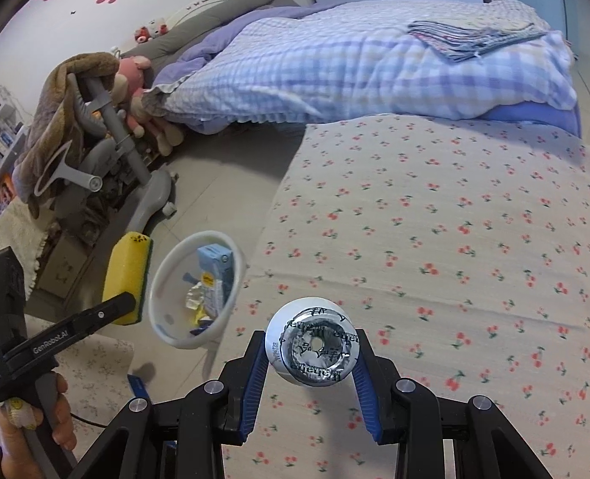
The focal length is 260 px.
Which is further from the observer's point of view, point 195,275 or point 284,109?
point 284,109

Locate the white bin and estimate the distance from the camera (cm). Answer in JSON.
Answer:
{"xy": [195, 289], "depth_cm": 44.4}

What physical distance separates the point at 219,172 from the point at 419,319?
1.094 metres

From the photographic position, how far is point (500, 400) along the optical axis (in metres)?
0.132

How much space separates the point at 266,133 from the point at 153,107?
683mm

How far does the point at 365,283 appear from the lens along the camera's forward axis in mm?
244

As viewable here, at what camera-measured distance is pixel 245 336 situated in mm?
270

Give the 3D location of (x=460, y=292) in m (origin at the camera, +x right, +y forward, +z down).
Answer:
(0.151, 0.201, 0.044)

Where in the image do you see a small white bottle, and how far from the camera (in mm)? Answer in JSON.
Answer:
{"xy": [313, 346], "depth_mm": 94}

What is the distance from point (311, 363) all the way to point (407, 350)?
0.142 m

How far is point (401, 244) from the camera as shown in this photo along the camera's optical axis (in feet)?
0.833

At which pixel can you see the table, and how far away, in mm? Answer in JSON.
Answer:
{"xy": [477, 269], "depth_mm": 205}

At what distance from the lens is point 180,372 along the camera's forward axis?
0.633 metres

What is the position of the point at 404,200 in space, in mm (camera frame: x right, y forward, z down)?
(125, 281, -47)

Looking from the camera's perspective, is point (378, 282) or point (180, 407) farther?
point (378, 282)

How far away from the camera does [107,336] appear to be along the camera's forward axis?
2.851 ft

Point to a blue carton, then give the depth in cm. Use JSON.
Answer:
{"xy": [219, 265], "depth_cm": 35.1}

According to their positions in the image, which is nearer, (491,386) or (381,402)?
(381,402)

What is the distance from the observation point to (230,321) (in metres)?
0.293

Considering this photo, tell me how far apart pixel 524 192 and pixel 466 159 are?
0.090 metres

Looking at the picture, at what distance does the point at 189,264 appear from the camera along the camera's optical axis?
0.442 m
